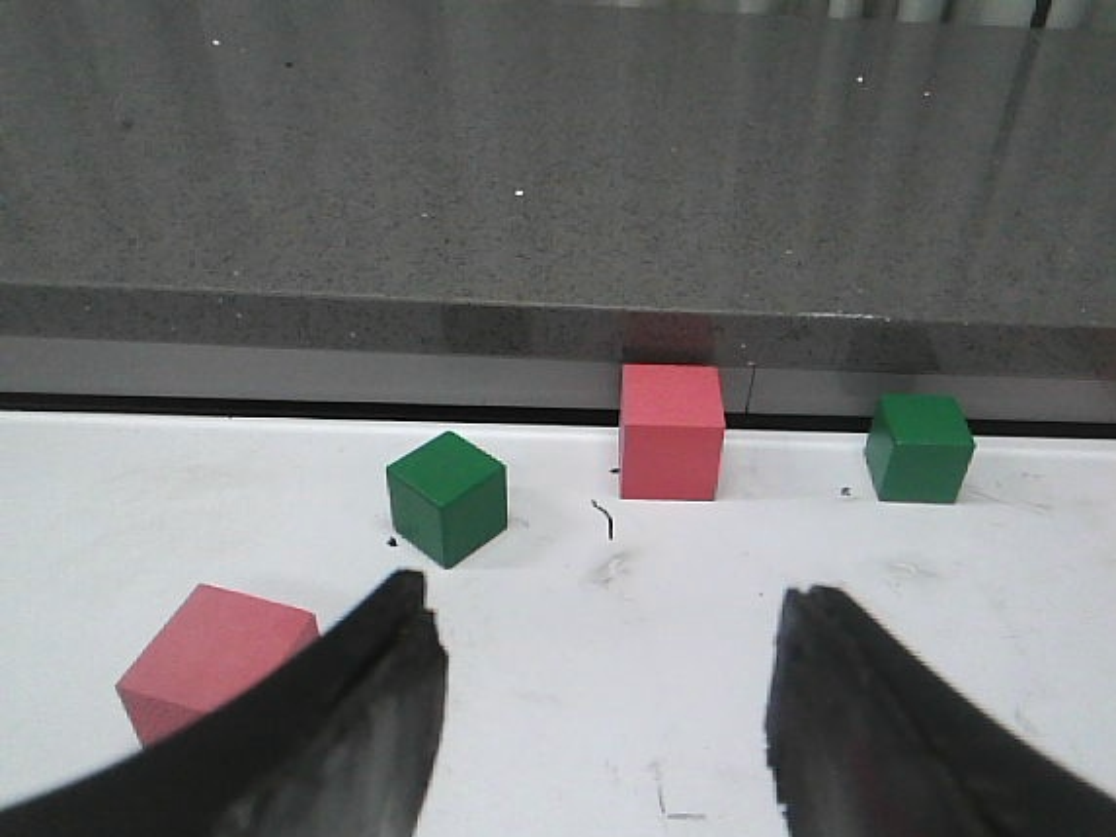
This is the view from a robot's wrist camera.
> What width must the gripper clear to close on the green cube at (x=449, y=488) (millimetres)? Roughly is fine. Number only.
71
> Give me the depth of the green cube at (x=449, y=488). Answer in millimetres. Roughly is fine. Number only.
519
